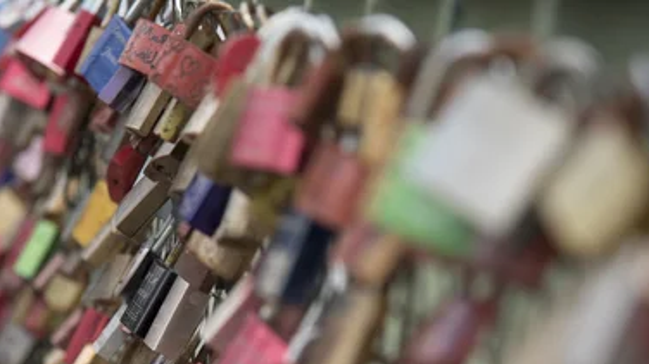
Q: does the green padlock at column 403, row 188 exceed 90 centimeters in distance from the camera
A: No.
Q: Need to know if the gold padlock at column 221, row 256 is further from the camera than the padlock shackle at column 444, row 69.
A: Yes.
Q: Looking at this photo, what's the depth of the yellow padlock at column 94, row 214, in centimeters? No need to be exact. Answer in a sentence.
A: Seen from the camera, the yellow padlock at column 94, row 214 lies at a depth of 97 centimeters.
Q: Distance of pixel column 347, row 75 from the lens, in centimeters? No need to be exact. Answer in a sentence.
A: From the lens, pixel column 347, row 75 is about 70 centimeters away.
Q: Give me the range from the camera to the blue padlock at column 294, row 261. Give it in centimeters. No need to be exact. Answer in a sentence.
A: From the viewpoint of this photo, the blue padlock at column 294, row 261 is 72 centimeters away.
